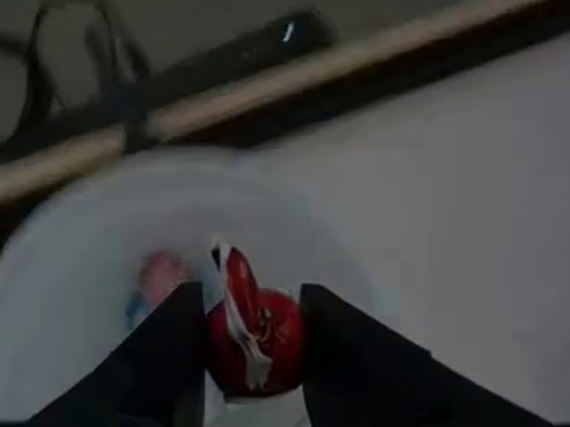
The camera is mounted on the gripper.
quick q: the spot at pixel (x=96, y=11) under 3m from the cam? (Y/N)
Y
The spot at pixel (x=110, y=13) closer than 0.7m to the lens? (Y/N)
N
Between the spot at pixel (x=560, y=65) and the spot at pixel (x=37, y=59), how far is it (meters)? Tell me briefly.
1.16m
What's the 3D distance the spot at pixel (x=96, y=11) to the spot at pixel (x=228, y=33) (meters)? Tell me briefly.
roughly 0.32m
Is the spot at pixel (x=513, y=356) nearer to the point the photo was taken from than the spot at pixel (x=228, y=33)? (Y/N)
Y
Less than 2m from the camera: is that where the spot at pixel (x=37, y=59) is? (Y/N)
Y
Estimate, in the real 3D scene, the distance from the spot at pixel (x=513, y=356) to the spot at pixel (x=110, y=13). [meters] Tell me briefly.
1.22m or so.
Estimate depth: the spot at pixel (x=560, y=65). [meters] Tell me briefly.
0.36m, roughly.
